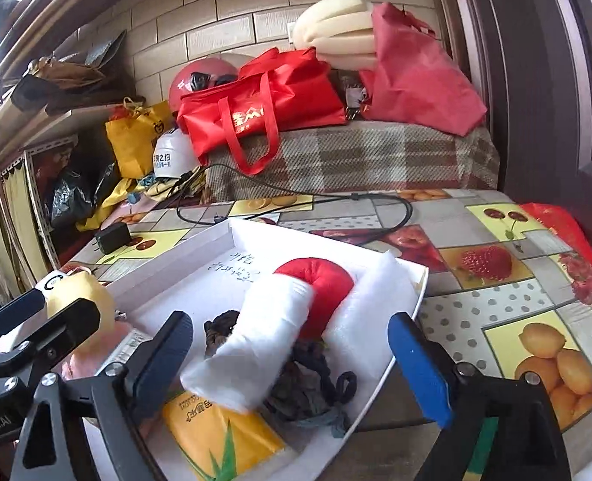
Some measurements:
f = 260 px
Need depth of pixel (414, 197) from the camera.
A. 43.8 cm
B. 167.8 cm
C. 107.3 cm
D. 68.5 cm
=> A.
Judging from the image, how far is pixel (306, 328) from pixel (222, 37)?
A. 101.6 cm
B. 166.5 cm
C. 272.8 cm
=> A.
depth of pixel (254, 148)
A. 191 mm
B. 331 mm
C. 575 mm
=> C.
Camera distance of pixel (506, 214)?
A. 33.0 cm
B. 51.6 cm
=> A.
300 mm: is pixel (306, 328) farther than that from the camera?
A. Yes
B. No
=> B.
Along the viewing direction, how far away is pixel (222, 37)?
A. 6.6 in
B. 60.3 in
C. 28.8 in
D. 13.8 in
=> C.
